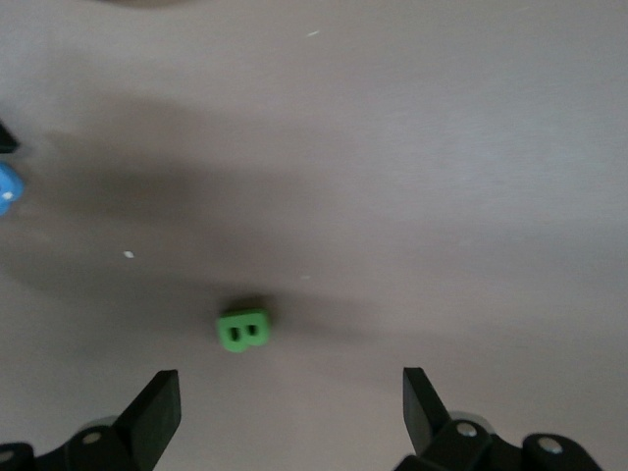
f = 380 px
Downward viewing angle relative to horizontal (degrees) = 80 degrees
